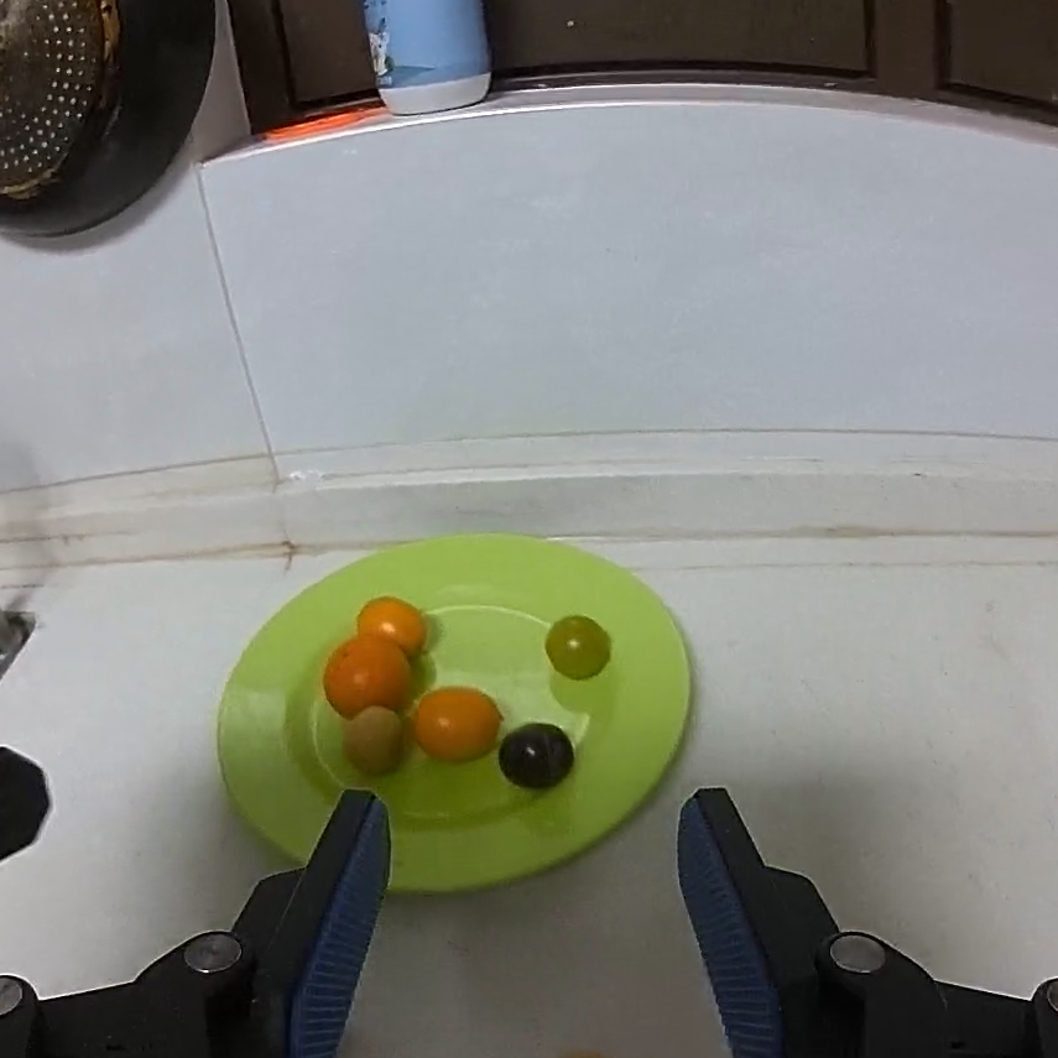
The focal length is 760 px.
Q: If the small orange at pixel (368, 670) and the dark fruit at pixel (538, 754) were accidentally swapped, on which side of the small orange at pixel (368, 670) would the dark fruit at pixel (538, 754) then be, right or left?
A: Left
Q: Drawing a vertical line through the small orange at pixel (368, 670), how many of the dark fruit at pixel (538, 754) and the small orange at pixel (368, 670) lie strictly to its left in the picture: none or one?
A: None
